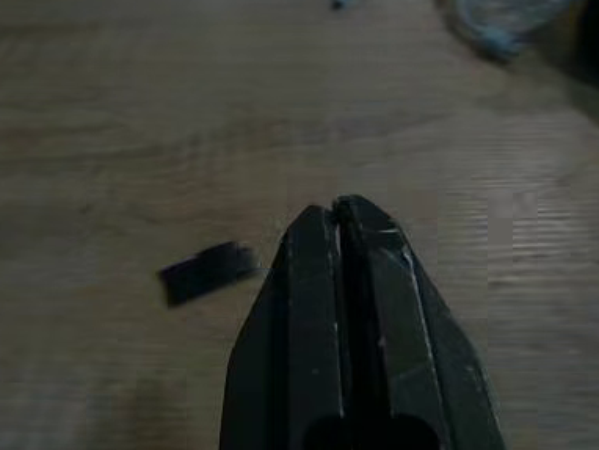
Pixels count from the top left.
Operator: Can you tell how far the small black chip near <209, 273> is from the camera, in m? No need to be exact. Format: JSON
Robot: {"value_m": 0.24}
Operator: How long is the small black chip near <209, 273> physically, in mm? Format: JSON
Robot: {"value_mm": 36}
